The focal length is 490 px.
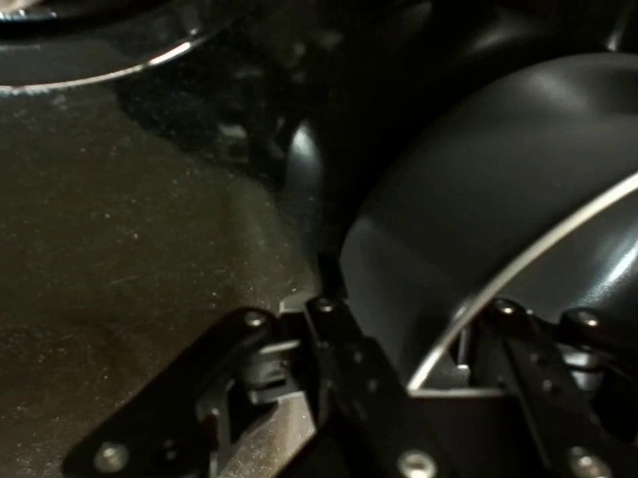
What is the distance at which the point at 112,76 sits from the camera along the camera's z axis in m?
0.147

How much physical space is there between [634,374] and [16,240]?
19.0 centimetres

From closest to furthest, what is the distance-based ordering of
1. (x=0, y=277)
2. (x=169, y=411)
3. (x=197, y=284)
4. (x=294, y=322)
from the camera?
(x=169, y=411), (x=294, y=322), (x=0, y=277), (x=197, y=284)

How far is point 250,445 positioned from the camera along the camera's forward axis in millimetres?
281

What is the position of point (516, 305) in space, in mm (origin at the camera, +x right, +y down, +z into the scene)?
(56, 19, 140)

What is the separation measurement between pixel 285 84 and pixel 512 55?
0.086 metres

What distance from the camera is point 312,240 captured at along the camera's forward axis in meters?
0.207

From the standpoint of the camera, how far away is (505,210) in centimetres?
12.9

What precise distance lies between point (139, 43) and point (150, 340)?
0.413ft

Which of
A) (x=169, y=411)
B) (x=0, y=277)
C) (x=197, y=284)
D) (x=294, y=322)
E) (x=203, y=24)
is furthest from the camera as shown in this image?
(x=197, y=284)

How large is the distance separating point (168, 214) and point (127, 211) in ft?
0.047

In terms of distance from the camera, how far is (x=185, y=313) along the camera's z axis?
0.686 feet

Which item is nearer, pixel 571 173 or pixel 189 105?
pixel 571 173

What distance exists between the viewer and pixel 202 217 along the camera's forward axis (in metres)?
0.184

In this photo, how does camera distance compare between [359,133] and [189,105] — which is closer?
[189,105]

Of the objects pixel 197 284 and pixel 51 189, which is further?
pixel 197 284

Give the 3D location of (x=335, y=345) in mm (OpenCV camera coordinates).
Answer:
(3, 23, 103)

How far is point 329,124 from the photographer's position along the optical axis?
178mm

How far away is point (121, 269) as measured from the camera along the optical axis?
0.613 feet

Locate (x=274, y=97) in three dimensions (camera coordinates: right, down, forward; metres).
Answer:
(-0.015, -0.048, 0.166)

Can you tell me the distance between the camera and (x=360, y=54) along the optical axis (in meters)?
0.167

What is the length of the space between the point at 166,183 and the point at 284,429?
0.102 metres

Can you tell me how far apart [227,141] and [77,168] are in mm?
51
